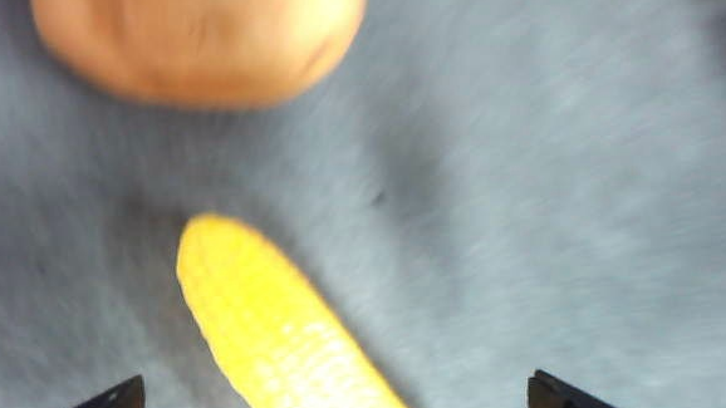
Q1. The potato at pixel (196, 32) is the target. How far do I shift sideways and vertically to align? [inches] Roughly is fine. Use a full sentence.
A1. The end effector points straight at the potato at pixel (196, 32) after shifting 2 inches to the left and 3 inches up.

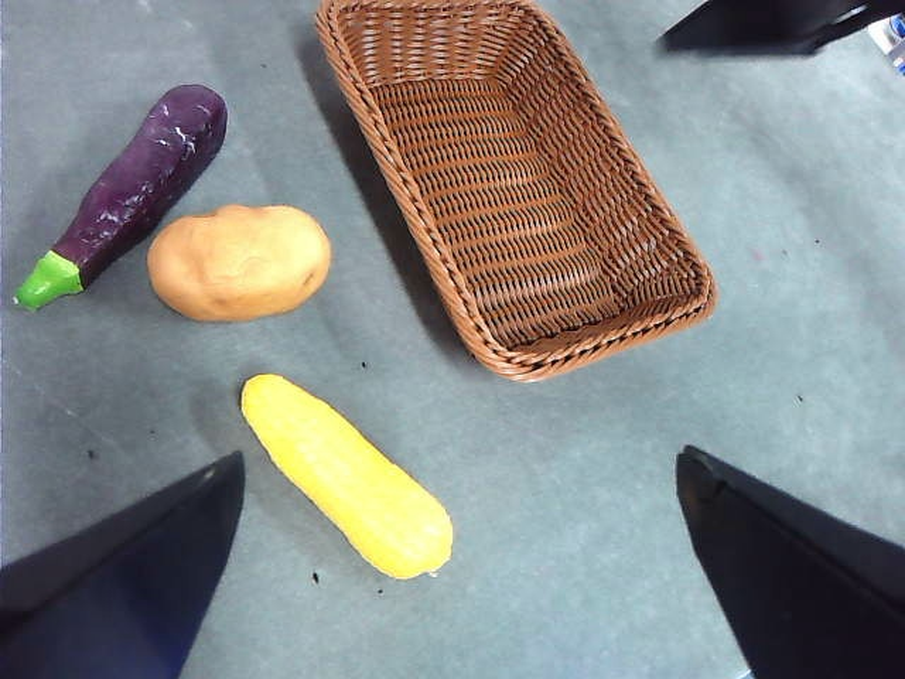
Q2. The dark purple eggplant at pixel (129, 188) is the target. How far do I shift sideways and vertically to align? [inches] Roughly is fine. Use a full sentence.
A2. The end effector points straight at the dark purple eggplant at pixel (129, 188) after shifting 7 inches to the left and 1 inch up.

